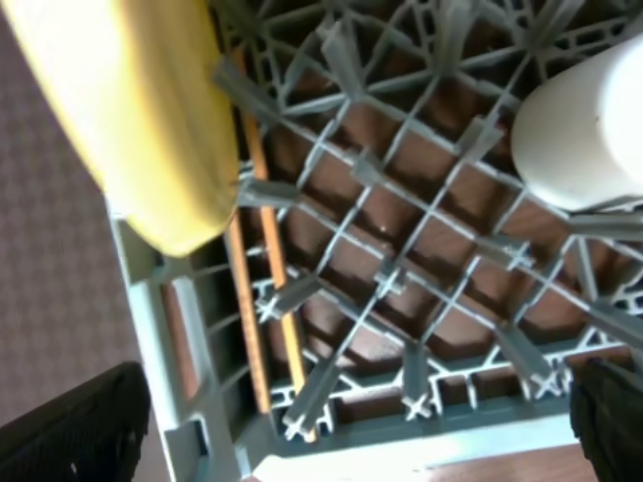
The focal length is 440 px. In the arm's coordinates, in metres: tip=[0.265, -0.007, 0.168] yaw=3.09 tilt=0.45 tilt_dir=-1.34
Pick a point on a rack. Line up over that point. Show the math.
Rack: at (397, 280)
Where the gripper would land: (392, 296)
Error right in the picture: about 0.002 m
Error up in the picture: about 0.010 m
Picture right, in the arm's axes = (cos(yaw), sin(yaw)) = (cos(3.09), sin(3.09)) = (-0.999, 0.052)
Picture up, in the arm's axes = (-sin(yaw), cos(yaw)) = (-0.052, -0.999)
Move = error right * picture right + error up * picture up = 0.002 * (-0.999, 0.052) + 0.010 * (-0.052, -0.999) = (-0.003, -0.010) m
New position = tip + move = (0.265, -0.007) + (-0.003, -0.010) = (0.262, -0.017) m
Distance to move = sqrt((-0.003)^2 + (-0.010)^2) = 0.010 m
Lined up already (within 0.02 m)? 0.010 < 0.02, so yes
